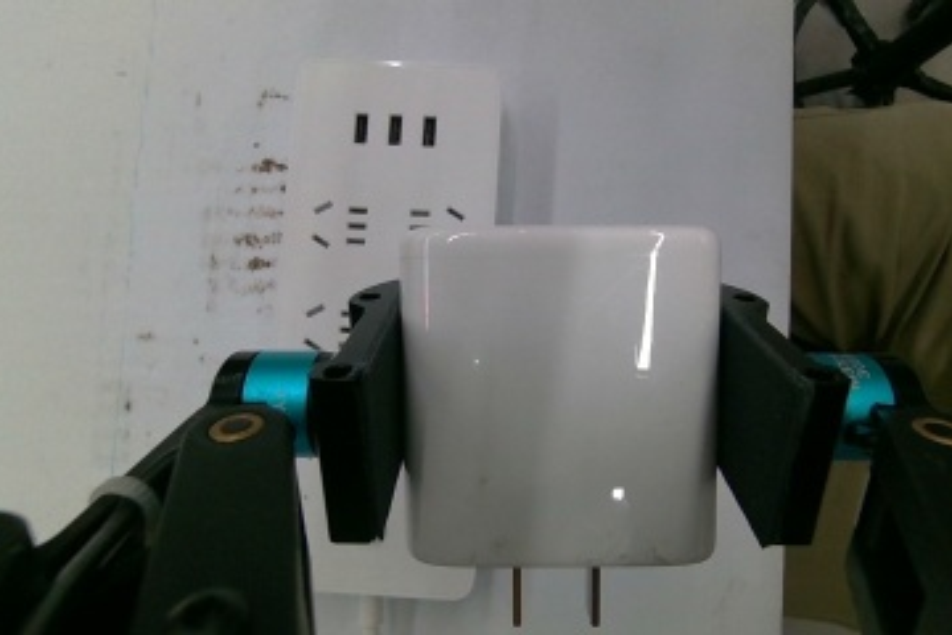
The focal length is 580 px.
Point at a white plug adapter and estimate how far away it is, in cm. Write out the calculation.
Position in the image: (559, 316)
Edges: (408, 396), (715, 396)
Apparent span = 715 − 408 = 307 px
True span ≈ 4.2 cm
Depth = focal length × true span ÷ apparent span = 580 × 4.2 ÷ 307 = 7.9 cm
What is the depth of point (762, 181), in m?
0.259
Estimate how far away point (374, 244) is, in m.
0.230
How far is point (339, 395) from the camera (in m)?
0.065
